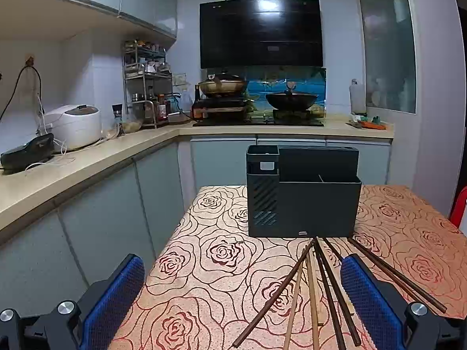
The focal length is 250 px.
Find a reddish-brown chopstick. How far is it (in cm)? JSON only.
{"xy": [242, 337], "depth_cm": 24.6}
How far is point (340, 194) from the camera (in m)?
0.41
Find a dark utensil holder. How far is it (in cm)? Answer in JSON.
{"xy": [301, 192], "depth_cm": 41.8}
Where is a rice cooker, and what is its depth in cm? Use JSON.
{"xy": [74, 125], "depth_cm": 87.8}
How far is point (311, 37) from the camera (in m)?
1.37
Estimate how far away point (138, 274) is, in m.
0.10
